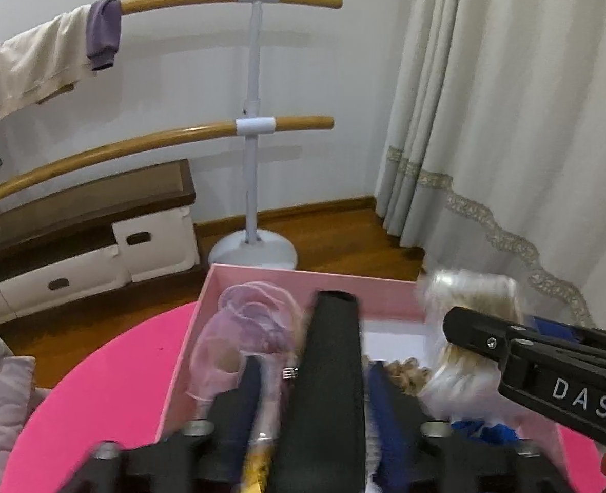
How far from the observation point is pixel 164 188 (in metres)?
0.990

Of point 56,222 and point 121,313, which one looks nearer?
point 56,222

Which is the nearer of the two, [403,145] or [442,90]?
[442,90]

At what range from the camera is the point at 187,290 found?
3.958ft

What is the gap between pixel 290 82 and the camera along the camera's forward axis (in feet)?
3.506

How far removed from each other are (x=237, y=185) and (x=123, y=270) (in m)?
0.559

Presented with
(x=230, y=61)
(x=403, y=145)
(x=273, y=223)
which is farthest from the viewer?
(x=273, y=223)

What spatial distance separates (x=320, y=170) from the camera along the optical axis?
1400mm

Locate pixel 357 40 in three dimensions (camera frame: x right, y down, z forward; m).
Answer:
(0.201, -0.795, 1.028)

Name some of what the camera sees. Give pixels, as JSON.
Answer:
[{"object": "lilac mesh pouch", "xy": [239, 333]}, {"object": "dark case", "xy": [316, 415]}]

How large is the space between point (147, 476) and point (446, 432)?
77 mm

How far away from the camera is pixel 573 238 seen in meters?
0.671

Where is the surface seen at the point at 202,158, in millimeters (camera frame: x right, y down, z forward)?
(-372, -333, 1117)

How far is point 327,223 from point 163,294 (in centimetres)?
86.6

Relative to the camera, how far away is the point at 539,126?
0.699 meters

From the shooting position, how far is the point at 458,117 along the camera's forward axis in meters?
0.974

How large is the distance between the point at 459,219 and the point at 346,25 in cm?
84.3

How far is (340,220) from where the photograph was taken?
1.660 m
